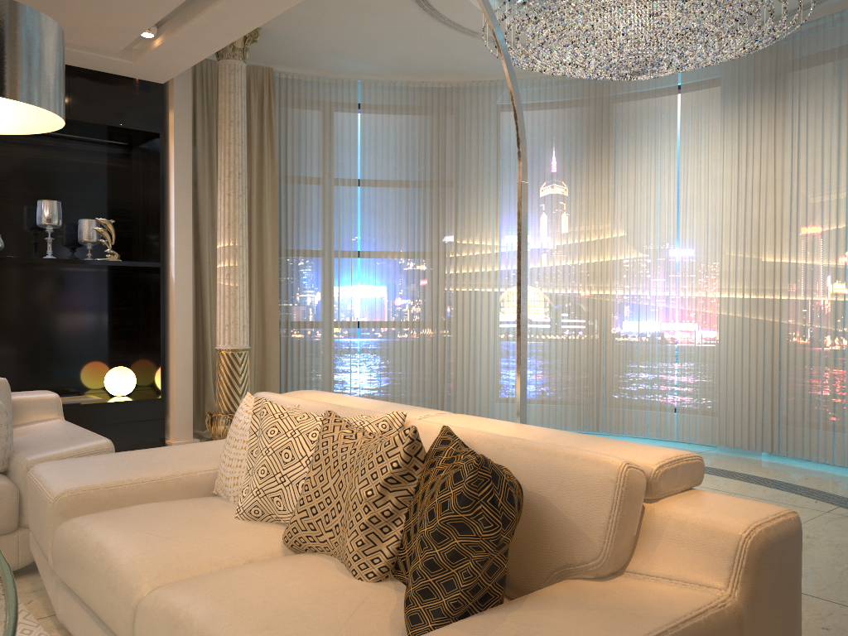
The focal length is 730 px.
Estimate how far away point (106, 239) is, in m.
5.014
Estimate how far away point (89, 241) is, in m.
5.159
